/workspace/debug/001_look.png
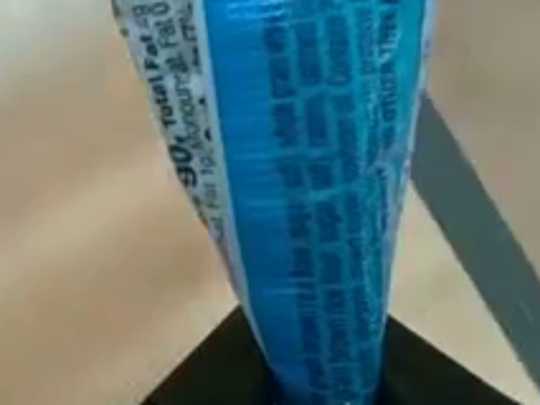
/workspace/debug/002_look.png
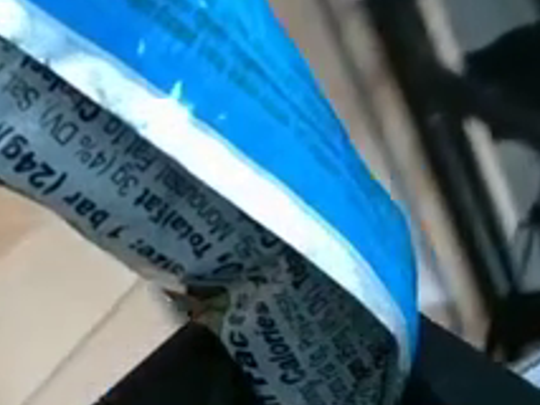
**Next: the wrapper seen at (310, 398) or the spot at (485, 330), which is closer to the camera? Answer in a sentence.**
The nearer one is the wrapper seen at (310, 398).

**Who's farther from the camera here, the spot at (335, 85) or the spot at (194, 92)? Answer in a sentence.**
The farther one is the spot at (335, 85).

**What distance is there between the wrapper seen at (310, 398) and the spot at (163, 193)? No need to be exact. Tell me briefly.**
Around 28 mm.

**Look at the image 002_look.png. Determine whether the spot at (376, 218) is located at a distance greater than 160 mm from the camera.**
No.

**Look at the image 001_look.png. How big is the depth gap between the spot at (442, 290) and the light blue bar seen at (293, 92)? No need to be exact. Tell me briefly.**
Around 228 mm, I think.

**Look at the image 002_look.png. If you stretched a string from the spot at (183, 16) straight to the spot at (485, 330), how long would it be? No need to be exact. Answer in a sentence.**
I get 669 mm.

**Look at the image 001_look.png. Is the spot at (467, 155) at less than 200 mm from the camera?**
No.

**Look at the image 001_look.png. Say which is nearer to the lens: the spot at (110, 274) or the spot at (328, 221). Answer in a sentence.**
The spot at (328, 221) is nearer.

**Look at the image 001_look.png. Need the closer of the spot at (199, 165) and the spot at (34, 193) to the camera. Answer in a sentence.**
The closer one is the spot at (199, 165).

